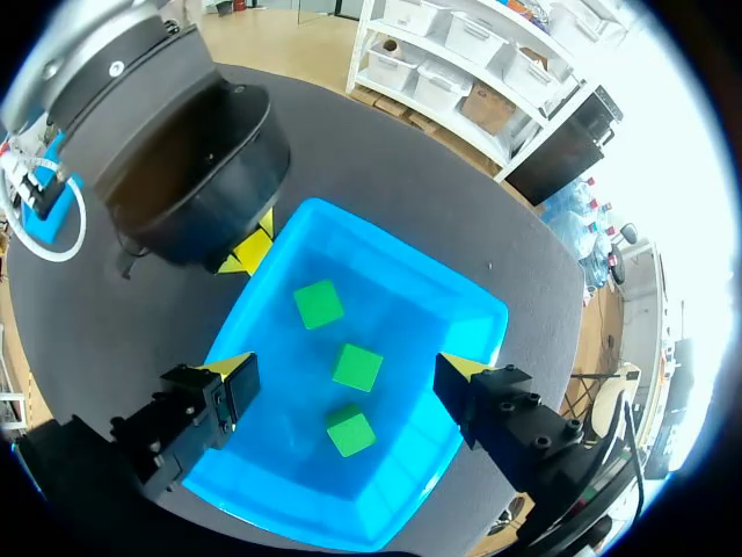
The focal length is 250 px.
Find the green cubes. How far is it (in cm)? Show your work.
Position in the image: (319, 304)
Opposite edges: (311, 284), (326, 324)
Size in the image = sqrt((326 - 311)^2 + (324 - 284)^2) = 43 px
Physical size: about 3.1 cm
Distance from the camera = focal length * physical size / size in the image = 250 * 3.1 / 43 = 18.0 cm
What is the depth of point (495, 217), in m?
0.266
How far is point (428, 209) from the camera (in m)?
0.250
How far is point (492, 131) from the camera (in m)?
1.124
